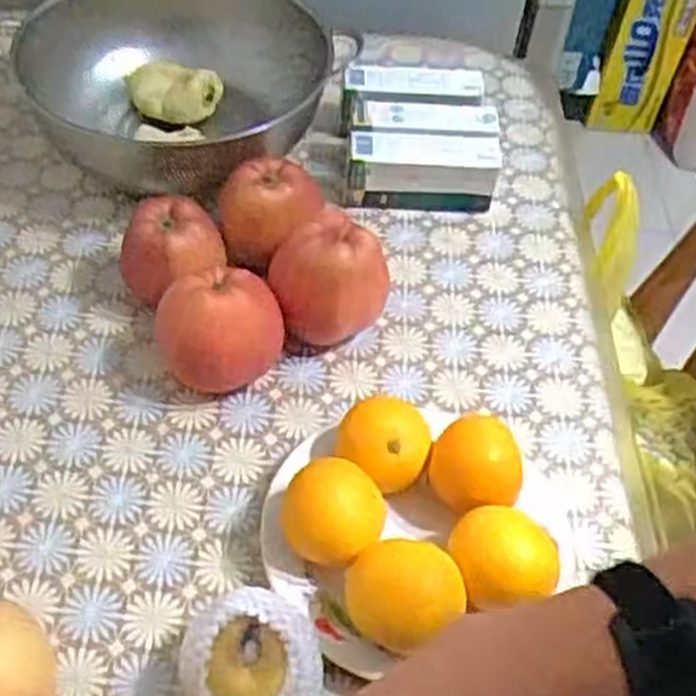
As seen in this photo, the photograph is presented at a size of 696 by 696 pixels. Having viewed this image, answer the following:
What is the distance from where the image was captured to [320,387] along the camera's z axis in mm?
701

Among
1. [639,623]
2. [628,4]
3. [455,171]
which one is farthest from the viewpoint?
[628,4]

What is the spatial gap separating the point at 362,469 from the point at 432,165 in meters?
0.312

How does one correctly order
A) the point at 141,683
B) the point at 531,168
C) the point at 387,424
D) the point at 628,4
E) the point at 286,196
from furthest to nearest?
the point at 628,4, the point at 531,168, the point at 286,196, the point at 387,424, the point at 141,683

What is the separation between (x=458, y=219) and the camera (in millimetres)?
834

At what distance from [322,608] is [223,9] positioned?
22.98 inches

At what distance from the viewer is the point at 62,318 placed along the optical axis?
0.723 m

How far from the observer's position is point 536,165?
895 millimetres

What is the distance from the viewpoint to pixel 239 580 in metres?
0.600

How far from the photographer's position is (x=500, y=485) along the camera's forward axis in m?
0.592

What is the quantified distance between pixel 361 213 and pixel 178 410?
268mm

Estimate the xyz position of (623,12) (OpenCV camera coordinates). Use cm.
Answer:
(60.3, -73.5, 205.9)

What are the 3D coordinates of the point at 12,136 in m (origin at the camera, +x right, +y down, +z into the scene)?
(-0.323, -0.204, 0.867)

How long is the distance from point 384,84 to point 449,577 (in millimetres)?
508

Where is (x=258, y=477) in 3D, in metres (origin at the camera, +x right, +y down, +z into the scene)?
(-0.064, 0.092, 0.647)

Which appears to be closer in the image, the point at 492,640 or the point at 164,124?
the point at 492,640

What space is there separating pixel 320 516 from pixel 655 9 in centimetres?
184.8

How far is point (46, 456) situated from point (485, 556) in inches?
12.33

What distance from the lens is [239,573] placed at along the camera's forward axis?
1.978 feet

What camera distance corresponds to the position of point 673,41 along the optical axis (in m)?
2.100

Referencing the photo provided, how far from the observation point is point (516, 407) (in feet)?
2.319

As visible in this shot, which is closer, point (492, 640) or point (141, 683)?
point (492, 640)

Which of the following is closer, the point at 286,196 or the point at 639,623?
the point at 639,623
